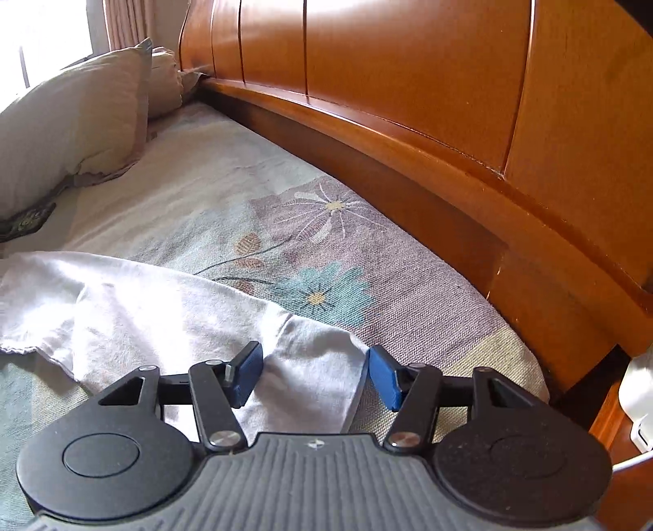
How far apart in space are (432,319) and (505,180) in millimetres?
95

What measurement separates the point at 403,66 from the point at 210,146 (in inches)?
13.46

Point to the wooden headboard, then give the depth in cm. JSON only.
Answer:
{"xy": [408, 93], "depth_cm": 18.4}

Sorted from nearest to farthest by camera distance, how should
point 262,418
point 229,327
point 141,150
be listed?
1. point 262,418
2. point 229,327
3. point 141,150

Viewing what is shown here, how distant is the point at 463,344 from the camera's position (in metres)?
0.159

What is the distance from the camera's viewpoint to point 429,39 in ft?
0.473

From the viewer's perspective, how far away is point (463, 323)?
16.9 cm

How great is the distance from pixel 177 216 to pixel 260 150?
6.81 inches

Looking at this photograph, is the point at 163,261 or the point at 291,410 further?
the point at 163,261

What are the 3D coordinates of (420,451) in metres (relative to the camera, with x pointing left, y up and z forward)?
(-0.022, -0.036, 0.054)

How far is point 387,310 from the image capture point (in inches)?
7.18

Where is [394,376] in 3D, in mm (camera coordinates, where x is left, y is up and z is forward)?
(-26, -32, 95)

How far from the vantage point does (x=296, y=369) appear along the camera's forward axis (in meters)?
0.134

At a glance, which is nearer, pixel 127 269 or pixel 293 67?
pixel 127 269

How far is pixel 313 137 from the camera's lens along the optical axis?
1.079 ft

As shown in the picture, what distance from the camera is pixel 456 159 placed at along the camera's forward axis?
0.539 feet

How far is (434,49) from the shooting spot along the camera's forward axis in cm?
14.5

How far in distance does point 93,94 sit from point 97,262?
1.369ft
